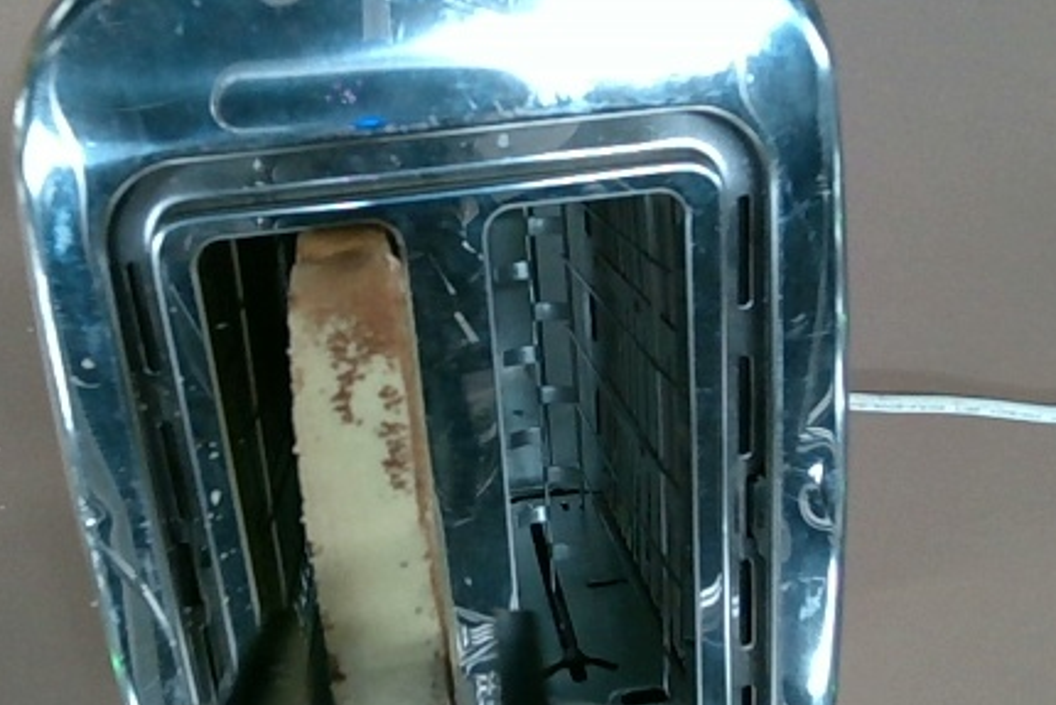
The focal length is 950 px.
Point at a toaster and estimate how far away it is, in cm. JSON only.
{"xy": [548, 72], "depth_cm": 16.1}
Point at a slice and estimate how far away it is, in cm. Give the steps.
Position in the image: (369, 507)
Edges: (309, 542), (438, 524)
Size in the image = √((438 - 309)² + (542 - 524)²) = 130 px
Real size ≈ 2.0 cm
Depth = focal length × real size / size in the image = 950 × 2.0 / 130 = 14.6 cm
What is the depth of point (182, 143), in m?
0.161
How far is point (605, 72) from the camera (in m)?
0.161
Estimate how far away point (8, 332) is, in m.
0.353
